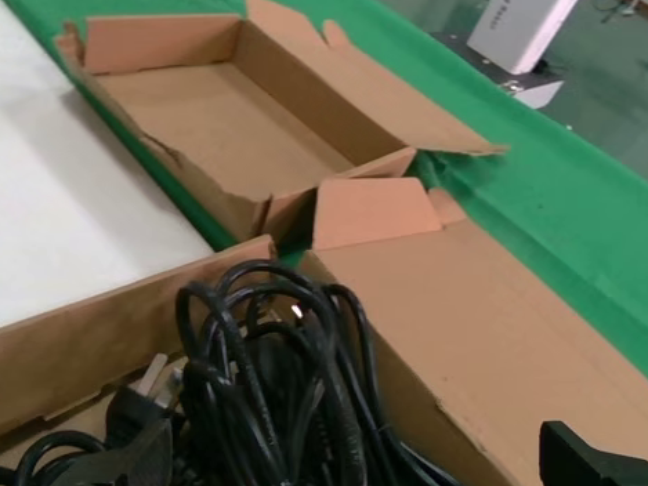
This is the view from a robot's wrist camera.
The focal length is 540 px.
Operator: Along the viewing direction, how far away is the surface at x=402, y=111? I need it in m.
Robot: ~0.63 m
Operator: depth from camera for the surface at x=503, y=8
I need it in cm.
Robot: ~233 cm
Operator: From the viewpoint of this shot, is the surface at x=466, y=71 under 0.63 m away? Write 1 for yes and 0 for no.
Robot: 0
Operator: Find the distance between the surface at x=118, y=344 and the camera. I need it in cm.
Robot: ~27 cm
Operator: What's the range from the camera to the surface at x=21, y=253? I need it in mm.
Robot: ~328 mm
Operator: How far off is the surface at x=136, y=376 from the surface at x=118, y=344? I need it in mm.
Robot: ~34 mm
